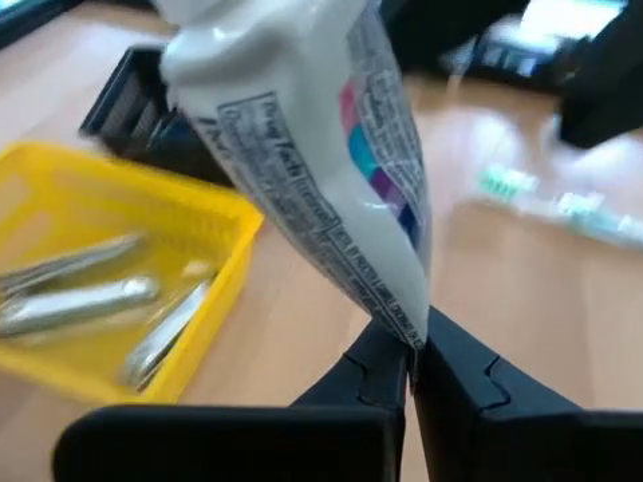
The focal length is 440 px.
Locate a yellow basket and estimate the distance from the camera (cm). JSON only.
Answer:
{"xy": [12, 201], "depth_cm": 25.7}

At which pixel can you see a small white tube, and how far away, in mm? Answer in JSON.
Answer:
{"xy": [322, 149], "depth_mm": 58}

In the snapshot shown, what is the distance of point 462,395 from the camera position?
60 mm

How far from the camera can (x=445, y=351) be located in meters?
0.074

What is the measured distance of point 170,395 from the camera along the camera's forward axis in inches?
7.75

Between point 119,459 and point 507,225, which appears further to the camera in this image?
point 507,225

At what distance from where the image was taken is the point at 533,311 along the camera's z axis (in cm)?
25.7

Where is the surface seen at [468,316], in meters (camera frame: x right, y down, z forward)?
(0.089, 0.046, 0.254)

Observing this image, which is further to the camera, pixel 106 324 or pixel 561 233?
pixel 561 233

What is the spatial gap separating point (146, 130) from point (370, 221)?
318 millimetres

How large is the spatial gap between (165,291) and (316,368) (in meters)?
0.099

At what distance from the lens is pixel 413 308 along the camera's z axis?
7.7 centimetres

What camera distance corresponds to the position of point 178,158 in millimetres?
290

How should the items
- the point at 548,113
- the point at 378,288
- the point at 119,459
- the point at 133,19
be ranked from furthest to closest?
the point at 133,19 → the point at 548,113 → the point at 378,288 → the point at 119,459

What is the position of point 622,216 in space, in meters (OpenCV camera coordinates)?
(0.232, -0.019, 0.311)

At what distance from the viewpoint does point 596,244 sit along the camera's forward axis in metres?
0.293

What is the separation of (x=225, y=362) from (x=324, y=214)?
0.632 ft

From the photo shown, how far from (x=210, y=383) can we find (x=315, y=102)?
0.201 meters

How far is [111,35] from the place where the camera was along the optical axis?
0.464 meters
